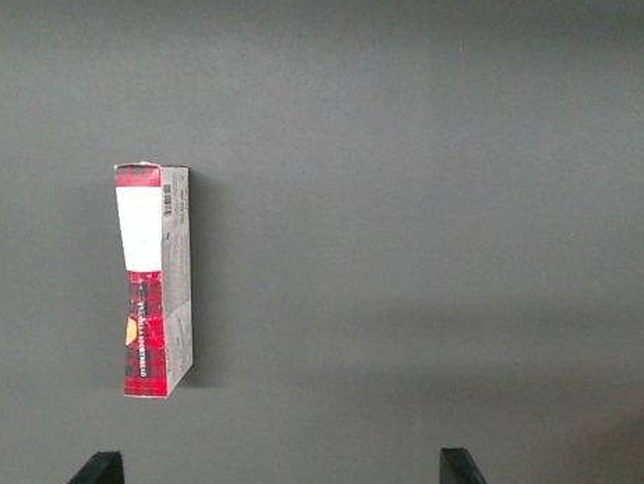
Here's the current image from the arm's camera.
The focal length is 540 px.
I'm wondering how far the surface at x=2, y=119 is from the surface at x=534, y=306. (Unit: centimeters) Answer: Straight line: 56.4 cm.
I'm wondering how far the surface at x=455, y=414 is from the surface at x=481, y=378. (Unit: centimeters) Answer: Straight line: 4.9 cm.
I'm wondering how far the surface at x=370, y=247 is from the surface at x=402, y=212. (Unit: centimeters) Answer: Straight line: 4.7 cm.
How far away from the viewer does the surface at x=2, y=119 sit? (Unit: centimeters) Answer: 53.1 cm from the camera.
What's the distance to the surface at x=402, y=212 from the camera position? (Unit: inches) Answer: Approximately 21.5 in.
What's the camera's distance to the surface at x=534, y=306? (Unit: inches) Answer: 21.9 in, roughly.
